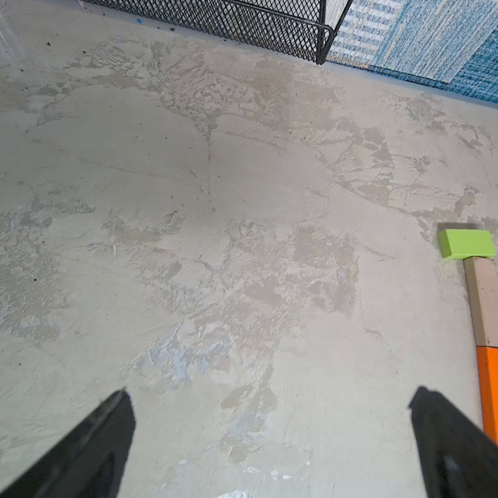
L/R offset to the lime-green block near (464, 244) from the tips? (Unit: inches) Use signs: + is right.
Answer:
7.9
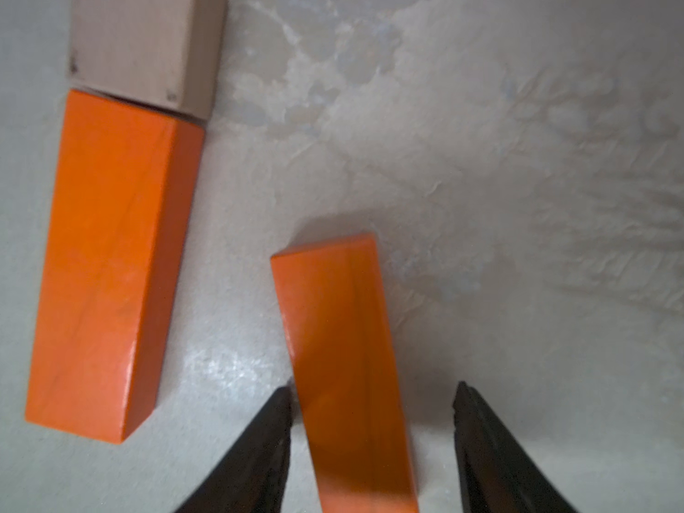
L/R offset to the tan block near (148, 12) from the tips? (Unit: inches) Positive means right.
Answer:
-2.2
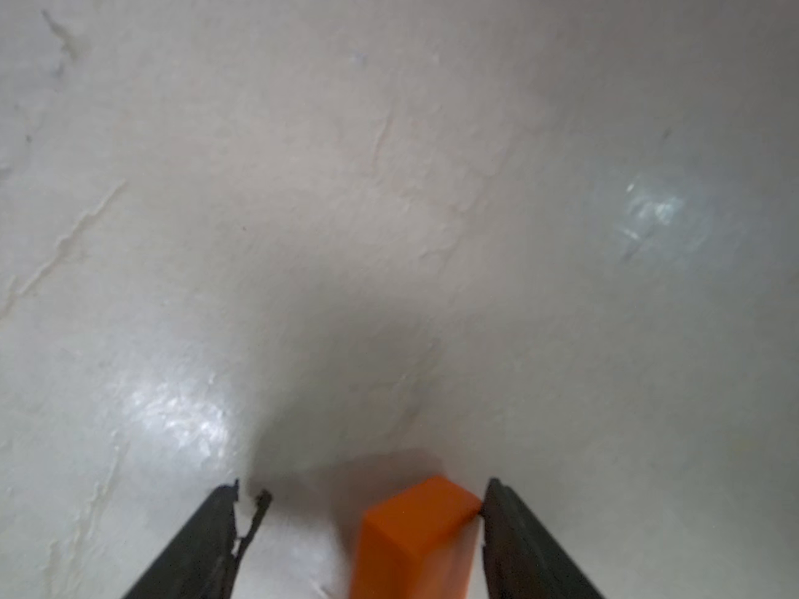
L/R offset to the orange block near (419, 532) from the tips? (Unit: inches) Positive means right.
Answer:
0.4
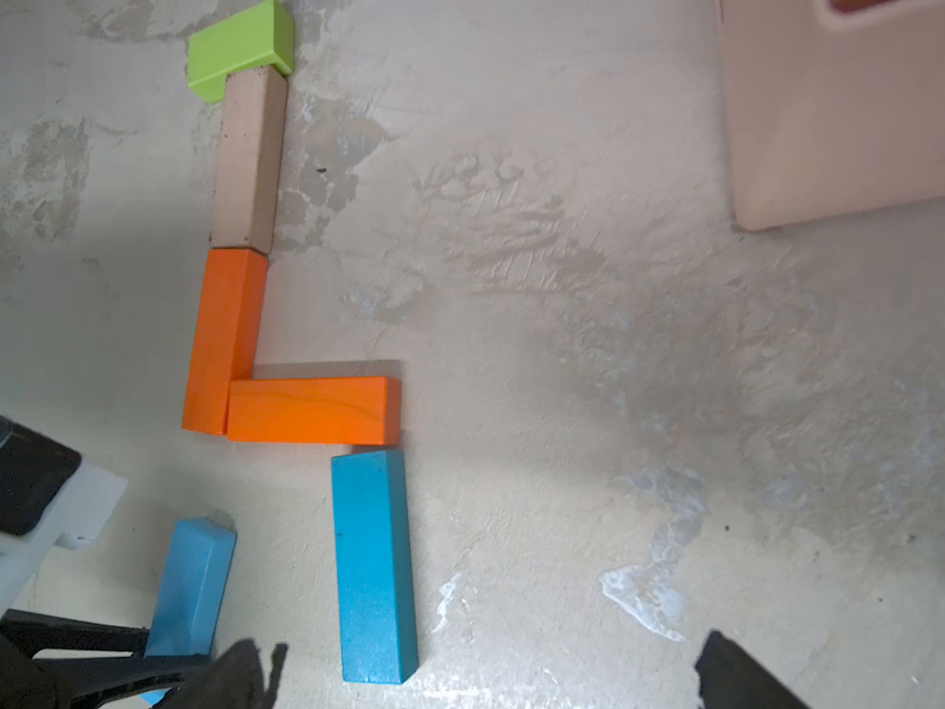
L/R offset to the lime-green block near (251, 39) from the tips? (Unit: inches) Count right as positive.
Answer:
-5.0
